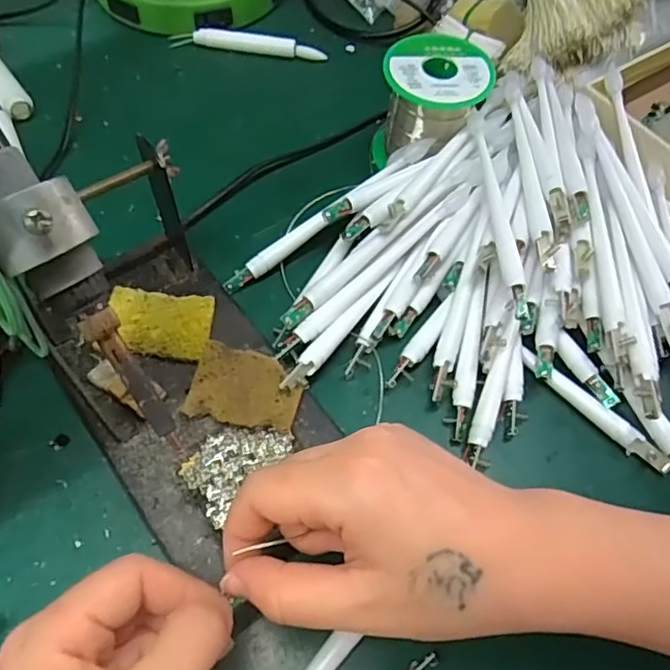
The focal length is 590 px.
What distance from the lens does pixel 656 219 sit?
344 millimetres

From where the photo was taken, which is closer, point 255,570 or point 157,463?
point 255,570

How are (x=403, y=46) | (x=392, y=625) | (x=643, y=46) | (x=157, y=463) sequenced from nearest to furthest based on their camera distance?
(x=392, y=625) < (x=157, y=463) < (x=403, y=46) < (x=643, y=46)

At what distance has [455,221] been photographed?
35.2 centimetres

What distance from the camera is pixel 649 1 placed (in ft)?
1.34

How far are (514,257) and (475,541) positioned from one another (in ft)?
0.52

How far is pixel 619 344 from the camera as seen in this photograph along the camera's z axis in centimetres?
30.9

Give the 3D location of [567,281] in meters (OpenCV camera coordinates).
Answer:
(0.128, -0.029, 0.326)

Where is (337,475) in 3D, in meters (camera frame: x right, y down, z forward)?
(0.001, 0.048, 0.203)

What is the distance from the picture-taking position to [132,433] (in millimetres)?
295

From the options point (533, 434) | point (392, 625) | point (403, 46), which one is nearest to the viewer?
point (392, 625)

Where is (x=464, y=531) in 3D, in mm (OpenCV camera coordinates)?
(45, 68, 203)

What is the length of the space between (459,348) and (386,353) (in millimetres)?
41

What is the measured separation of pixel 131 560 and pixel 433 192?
0.25 meters

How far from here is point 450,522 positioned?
20.3cm

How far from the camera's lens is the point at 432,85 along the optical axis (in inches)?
13.68

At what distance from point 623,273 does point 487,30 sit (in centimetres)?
21.3

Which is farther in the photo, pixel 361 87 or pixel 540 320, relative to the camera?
pixel 361 87

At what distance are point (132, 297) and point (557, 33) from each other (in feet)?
1.09

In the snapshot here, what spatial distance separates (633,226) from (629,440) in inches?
4.74

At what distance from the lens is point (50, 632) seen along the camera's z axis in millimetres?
190

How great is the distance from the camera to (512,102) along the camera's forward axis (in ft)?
1.26

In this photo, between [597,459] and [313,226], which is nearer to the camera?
[597,459]
